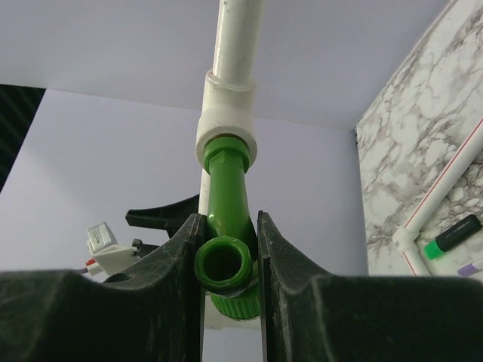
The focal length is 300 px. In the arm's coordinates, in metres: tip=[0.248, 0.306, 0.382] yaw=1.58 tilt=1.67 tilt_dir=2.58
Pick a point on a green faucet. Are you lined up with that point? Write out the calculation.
Green faucet: at (226, 188)
Going straight down, the gripper lands: right of the picture
Error right in the picture ~ 0.017 m, ignoring height (the point only appears left of the landing spot because of the viewpoint)
Error up in the picture ~ -0.001 m
Picture right, in the arm's axes = (cos(yaw), sin(yaw)) = (cos(1.58), sin(1.58)) = (-0.009, 1.000)
Picture up, in the arm's axes = (-sin(yaw), cos(yaw)) = (-1.000, -0.009)
Move = error right * picture right + error up * picture up = 0.017 * (-0.009, 1.000) + (-0.001) * (-1.000, -0.009) = (0.001, 0.017) m
New position = tip + move = (0.248, 0.306) + (0.001, 0.017) = (0.249, 0.323) m
Distance to move = sqrt(0.001**2 + 0.017**2) = 0.017 m
Lined up (within 0.02 m)? 0.017 < 0.02, so yes
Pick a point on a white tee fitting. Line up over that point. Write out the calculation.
White tee fitting: at (226, 125)
Going straight down, the gripper lands: right of the picture
Error right in the picture ~ 0.043 m, ignoring height (the point only appears left of the landing spot because of the viewpoint)
Error up in the picture ~ 0.034 m
Picture right, in the arm's axes = (cos(yaw), sin(yaw)) = (cos(1.58), sin(1.58)) = (-0.009, 1.000)
Picture up, in the arm's axes = (-sin(yaw), cos(yaw)) = (-1.000, -0.009)
Move = error right * picture right + error up * picture up = 0.043 * (-0.009, 1.000) + 0.034 * (-1.000, -0.009) = (-0.034, 0.043) m
New position = tip + move = (0.248, 0.306) + (-0.034, 0.043) = (0.214, 0.349) m
Distance to move = sqrt((-0.034)**2 + 0.043**2) = 0.055 m
Lined up already (within 0.02 m)? 0.055 >= 0.02, so no
